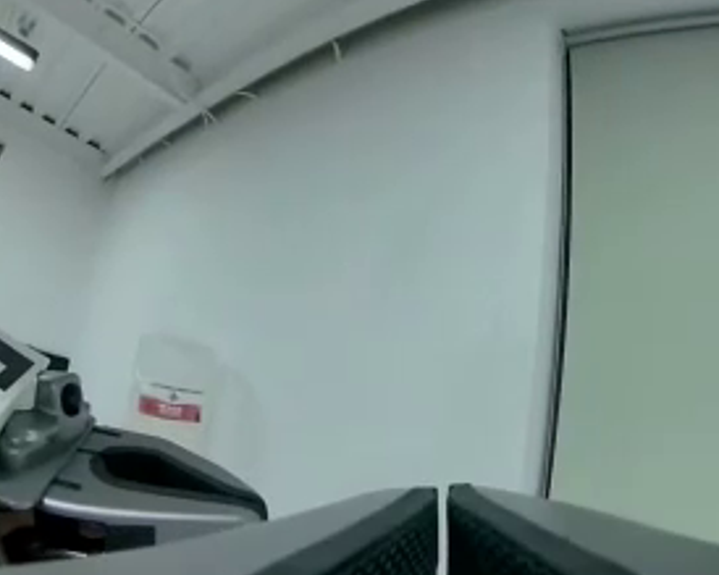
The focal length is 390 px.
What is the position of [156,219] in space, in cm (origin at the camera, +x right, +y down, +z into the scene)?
(-120.7, -39.8, 227.8)

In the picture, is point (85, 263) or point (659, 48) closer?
point (659, 48)

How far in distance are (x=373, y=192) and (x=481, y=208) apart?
14.77 inches

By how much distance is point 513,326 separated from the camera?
813 millimetres

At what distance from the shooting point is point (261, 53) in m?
1.682

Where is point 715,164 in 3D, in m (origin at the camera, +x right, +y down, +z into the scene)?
(0.863, -0.319, 0.715)

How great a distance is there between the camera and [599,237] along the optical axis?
33.98 inches

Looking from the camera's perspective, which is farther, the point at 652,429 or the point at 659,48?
the point at 659,48

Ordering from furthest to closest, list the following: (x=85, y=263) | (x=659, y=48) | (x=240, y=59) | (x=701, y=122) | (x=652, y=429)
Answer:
(x=85, y=263) > (x=240, y=59) > (x=659, y=48) > (x=701, y=122) > (x=652, y=429)

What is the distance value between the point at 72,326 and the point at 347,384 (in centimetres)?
296.6

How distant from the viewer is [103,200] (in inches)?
130.54

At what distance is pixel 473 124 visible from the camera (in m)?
1.052

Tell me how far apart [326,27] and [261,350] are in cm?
127.3

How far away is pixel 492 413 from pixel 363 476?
0.370 m

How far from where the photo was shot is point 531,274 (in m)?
0.822

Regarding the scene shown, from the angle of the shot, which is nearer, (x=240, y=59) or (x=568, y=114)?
(x=568, y=114)

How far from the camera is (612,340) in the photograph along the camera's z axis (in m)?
0.778

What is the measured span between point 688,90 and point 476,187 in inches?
27.01

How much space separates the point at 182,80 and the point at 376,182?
1.620 m

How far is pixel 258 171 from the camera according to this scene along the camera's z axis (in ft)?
5.522

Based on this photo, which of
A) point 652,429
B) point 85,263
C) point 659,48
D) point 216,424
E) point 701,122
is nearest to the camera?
point 652,429

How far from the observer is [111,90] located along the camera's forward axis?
7.820ft

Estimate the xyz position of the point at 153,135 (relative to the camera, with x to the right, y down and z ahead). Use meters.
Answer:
(-1.417, -1.016, 2.539)
